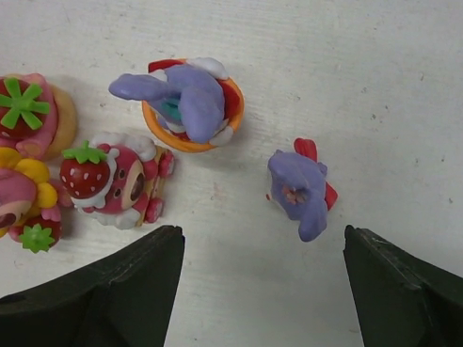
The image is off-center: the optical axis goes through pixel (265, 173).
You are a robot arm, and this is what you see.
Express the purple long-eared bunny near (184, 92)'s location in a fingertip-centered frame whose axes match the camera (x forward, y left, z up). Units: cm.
-1.6, 2.6, 4.8
